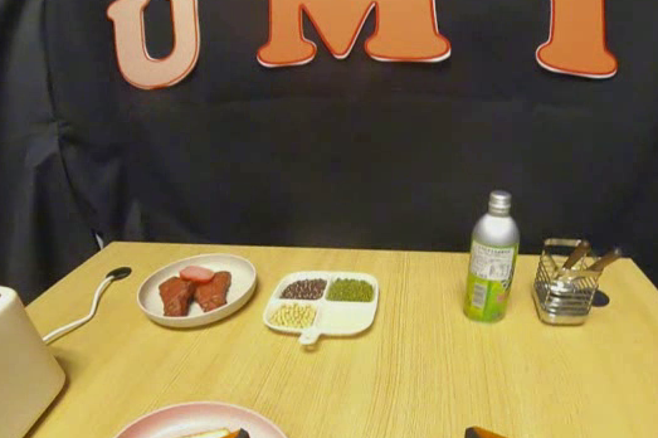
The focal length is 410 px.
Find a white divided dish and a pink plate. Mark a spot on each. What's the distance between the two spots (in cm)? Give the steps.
White divided dish: pixel (342, 317), depth ≈ 57.7 cm
Pink plate: pixel (175, 421), depth ≈ 39.0 cm
Offset across the image ≈ 20.8 cm
Depth offset = 57.7 - 39.0 = 18.7 cm
Total distance = √(offset across the image² + depth offset²) = √(20.8² + 18.7²) = 28.0 cm
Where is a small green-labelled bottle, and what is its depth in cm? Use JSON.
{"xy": [493, 251], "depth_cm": 50.7}
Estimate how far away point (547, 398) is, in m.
0.426
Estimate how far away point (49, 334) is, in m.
0.531
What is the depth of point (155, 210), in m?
1.027
